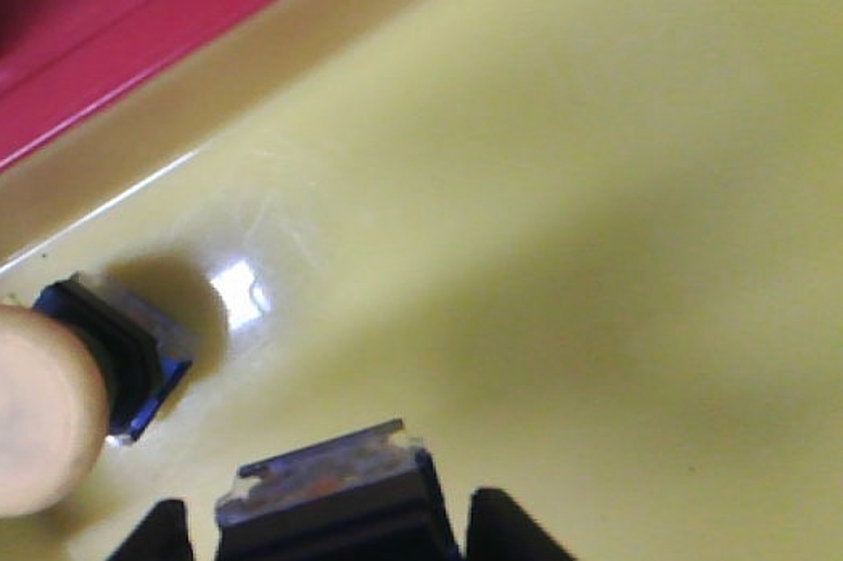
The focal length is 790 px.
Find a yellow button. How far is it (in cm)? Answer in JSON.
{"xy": [0, 409], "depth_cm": 15.1}
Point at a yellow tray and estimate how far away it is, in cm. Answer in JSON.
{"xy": [523, 216], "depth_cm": 22.1}
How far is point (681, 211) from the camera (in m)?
0.218
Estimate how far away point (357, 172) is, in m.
0.223
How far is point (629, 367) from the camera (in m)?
0.224
